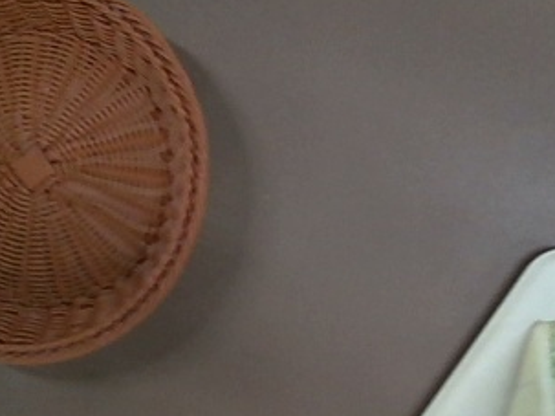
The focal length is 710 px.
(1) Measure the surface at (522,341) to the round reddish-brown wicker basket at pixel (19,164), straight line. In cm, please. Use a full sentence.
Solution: The 3D distance between the surface at (522,341) and the round reddish-brown wicker basket at pixel (19,164) comes to 42.1 centimetres.
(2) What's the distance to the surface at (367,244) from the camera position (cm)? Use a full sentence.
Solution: The z-distance from the camera to the surface at (367,244) is 56.0 centimetres.
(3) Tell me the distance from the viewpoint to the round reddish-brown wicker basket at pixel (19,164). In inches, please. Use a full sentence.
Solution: The z-distance from the camera to the round reddish-brown wicker basket at pixel (19,164) is 22.4 inches.
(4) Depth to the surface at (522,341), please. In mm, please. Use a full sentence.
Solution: Along the camera's viewing axis, the surface at (522,341) is 548 millimetres out.
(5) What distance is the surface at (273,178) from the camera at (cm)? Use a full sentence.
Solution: The surface at (273,178) has a depth from the camera of 56.6 centimetres.
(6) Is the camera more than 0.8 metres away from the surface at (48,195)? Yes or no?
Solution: no
